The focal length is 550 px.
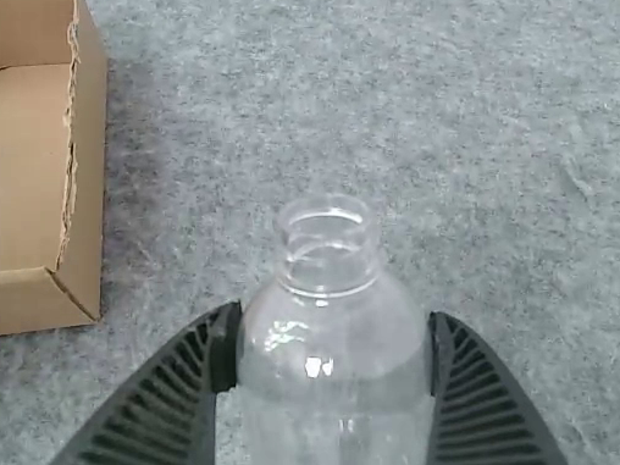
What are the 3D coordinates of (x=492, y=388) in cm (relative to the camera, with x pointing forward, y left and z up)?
(10.2, -3.4, -2.9)

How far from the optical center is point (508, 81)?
0.356 m

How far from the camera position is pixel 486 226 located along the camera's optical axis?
298mm

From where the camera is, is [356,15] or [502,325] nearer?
[502,325]

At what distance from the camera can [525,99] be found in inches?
13.72

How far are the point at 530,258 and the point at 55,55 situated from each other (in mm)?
284

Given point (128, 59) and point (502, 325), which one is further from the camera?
point (128, 59)

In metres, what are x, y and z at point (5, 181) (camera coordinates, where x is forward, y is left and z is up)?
(0.304, 0.165, 0.028)

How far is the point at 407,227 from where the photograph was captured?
29.6cm

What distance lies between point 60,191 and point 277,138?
0.401 ft

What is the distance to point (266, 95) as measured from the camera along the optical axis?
343 mm

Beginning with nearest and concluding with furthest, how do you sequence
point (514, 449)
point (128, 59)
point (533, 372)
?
point (514, 449), point (533, 372), point (128, 59)

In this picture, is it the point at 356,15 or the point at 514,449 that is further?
the point at 356,15

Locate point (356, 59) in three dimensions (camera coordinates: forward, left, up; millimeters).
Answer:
(363, -31, 114)

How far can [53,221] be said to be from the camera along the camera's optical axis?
291 millimetres

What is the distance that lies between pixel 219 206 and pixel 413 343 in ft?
0.625

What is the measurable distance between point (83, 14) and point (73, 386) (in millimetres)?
190

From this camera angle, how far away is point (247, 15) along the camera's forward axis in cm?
38.3

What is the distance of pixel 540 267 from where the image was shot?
28.6cm

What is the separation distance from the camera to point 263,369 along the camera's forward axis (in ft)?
0.413

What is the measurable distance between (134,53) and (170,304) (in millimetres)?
183

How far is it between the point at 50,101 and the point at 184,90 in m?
0.077

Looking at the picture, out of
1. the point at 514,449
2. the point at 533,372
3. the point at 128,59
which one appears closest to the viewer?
the point at 514,449
